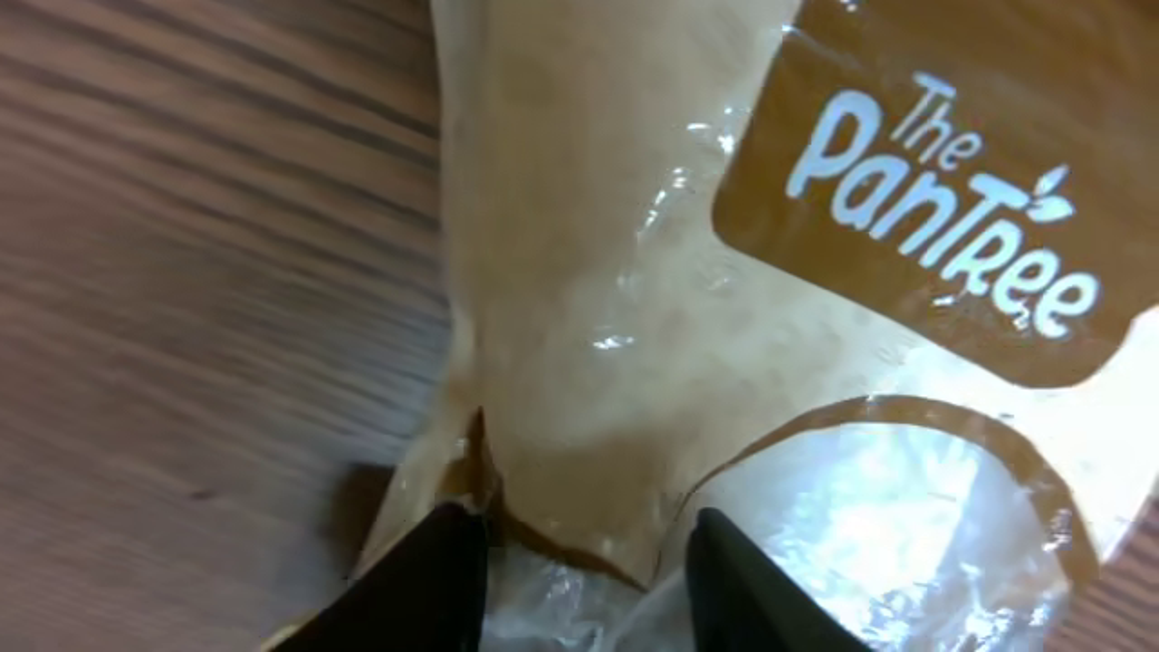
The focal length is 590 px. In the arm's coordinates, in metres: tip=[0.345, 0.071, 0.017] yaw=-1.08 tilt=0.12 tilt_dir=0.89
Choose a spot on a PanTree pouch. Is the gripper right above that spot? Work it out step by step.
PanTree pouch: at (803, 227)
Spot straight below the gripper: (576, 536)
Offset right in the image ≈ 0.030 m
Offset up in the image ≈ 0.051 m
Image right, in the arm's axes = (cos(yaw), sin(yaw)) = (cos(-1.08), sin(-1.08)) = (0.471, -0.882)
Image up, in the arm's axes = (-sin(yaw), cos(yaw)) = (0.882, 0.471)
Move = offset right · image right + offset up · image up = 0.030 · (0.471, -0.882) + 0.051 · (0.882, 0.471) = (0.059, -0.002) m
Goal = tip + move = (0.345, 0.071) + (0.059, -0.002) = (0.404, 0.069) m
Distance to move = √(0.059² + (-0.002)²) = 0.059 m
Lined up (within 0.02 m)? 0.059 ≥ 0.02, so no
